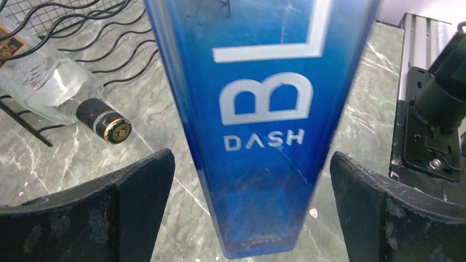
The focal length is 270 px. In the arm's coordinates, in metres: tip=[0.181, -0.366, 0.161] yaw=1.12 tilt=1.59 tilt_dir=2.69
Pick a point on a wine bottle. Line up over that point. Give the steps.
Wine bottle: pixel (48, 83)
Going straight down, the gripper lands at: (243, 239)
Gap right in the picture ≈ -0.216 m
Gap up in the picture ≈ 0.130 m
Picture right, in the arm's axes = (cos(yaw), sin(yaw)) = (cos(1.12), sin(1.12)) = (0.436, 0.900)
Picture up, in the arm's axes = (-sin(yaw), cos(yaw)) = (-0.900, 0.436)
Move = gap right × picture right + gap up × picture up = -0.216 × (0.436, 0.900) + 0.130 × (-0.900, 0.436) = (-0.211, -0.138) m
Goal = tip + move = (0.181, -0.366) + (-0.211, -0.138) = (-0.030, -0.504) m
Length of the move = √((-0.211)² + (-0.138)²) = 0.252 m
Lined up before the move (within 0.02 m)? 0.252 ≥ 0.02, so no
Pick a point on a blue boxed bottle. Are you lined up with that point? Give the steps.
Blue boxed bottle: pixel (261, 34)
Going straight down, the gripper lands at: (243, 239)
Gap right in the picture ≈ -0.001 m
Gap up in the picture ≈ -0.021 m, ignoring height (the point only appears above the landing spot because of the viewpoint)
Picture right, in the arm's axes = (cos(yaw), sin(yaw)) = (cos(1.12), sin(1.12)) = (0.436, 0.900)
Picture up, in the arm's axes = (-sin(yaw), cos(yaw)) = (-0.900, 0.436)
Move = gap right × picture right + gap up × picture up = -0.001 × (0.436, 0.900) + (-0.021) × (-0.900, 0.436) = (0.018, -0.010) m
Goal = tip + move = (0.181, -0.366) + (0.018, -0.010) = (0.199, -0.376) m
Length of the move = √(0.018² + (-0.010)²) = 0.021 m
Lined up (within 0.02 m)? 0.021 ≥ 0.02, so no
